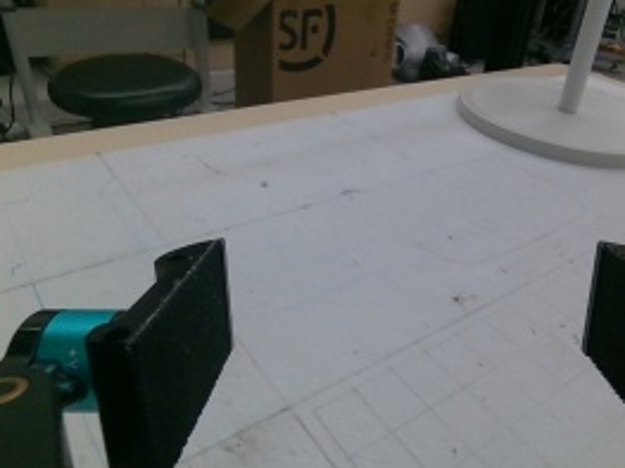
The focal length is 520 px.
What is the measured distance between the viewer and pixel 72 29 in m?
1.722

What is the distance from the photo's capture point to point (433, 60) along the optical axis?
264.4cm

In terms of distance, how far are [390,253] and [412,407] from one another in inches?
4.28

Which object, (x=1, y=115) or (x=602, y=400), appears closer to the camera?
(x=602, y=400)

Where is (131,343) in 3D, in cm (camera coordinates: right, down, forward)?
(-2.3, 1.4, 7.0)

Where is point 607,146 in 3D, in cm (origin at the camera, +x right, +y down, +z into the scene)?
(25.5, -7.6, 42.5)

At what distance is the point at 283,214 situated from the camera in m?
0.324

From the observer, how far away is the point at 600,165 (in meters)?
0.416

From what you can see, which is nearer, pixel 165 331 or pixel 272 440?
pixel 165 331

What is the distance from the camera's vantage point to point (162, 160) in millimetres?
382

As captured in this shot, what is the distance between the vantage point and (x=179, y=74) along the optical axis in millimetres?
1218

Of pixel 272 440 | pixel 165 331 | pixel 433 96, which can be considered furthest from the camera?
pixel 433 96

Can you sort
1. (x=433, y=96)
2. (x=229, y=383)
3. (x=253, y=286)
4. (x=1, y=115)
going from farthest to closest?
1. (x=1, y=115)
2. (x=433, y=96)
3. (x=253, y=286)
4. (x=229, y=383)

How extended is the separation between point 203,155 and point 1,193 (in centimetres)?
12.9

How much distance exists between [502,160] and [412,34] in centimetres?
249.8

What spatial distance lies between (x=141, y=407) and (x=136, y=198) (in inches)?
11.04

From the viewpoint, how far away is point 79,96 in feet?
3.574

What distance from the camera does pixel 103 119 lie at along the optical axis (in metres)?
1.097

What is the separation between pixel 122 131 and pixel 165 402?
1.262ft

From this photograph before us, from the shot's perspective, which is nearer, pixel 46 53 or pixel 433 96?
pixel 433 96

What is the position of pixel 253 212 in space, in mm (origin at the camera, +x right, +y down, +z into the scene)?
(-36, -13, 326)

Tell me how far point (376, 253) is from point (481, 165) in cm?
16.4

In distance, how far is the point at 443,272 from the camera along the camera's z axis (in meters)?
0.280
